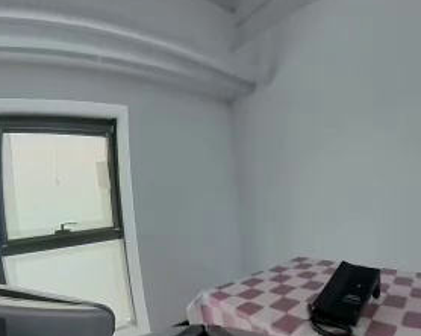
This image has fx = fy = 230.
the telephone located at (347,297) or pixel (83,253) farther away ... pixel (83,253)
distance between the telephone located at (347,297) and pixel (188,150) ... 1.54 meters
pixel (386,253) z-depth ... 1.14 meters
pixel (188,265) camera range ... 1.65 meters
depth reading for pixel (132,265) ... 1.52 meters
